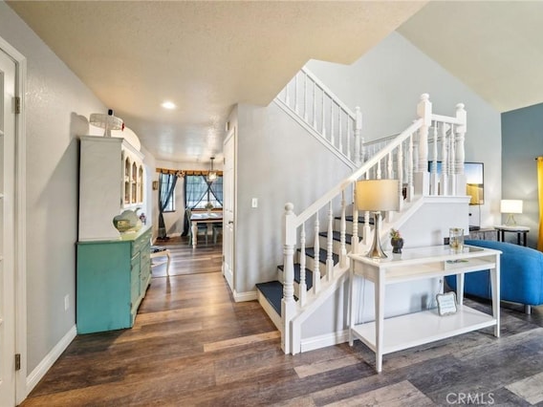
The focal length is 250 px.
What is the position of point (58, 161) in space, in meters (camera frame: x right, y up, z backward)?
(-1.69, 0.33, -1.96)

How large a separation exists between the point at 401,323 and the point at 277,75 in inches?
97.0

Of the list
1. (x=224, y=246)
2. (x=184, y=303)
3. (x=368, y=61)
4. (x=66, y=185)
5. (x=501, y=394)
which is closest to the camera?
(x=501, y=394)

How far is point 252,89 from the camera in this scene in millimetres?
2534

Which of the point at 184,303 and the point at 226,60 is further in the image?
the point at 184,303

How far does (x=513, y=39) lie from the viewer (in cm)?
444

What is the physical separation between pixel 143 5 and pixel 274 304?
2.49 metres

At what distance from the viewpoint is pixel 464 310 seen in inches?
95.7

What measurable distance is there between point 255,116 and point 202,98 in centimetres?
63

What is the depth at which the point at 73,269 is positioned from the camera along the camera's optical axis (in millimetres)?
2177

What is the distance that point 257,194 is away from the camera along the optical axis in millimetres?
3010

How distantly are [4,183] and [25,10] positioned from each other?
1.02 metres

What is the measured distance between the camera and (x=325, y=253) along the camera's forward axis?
280cm

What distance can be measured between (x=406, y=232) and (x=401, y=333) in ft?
2.92

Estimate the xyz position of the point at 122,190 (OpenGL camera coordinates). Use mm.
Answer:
(-1588, 137, -2641)

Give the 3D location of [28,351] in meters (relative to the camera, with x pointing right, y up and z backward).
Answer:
(-1.57, -0.96, -1.60)

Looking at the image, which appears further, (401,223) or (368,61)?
(368,61)

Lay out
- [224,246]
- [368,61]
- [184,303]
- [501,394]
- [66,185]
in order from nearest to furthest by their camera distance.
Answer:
1. [501,394]
2. [66,185]
3. [184,303]
4. [224,246]
5. [368,61]

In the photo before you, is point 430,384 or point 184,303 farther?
point 184,303

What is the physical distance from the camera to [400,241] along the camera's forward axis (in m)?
2.08

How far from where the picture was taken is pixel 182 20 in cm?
152

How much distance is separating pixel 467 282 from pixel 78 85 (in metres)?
4.73

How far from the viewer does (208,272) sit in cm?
413
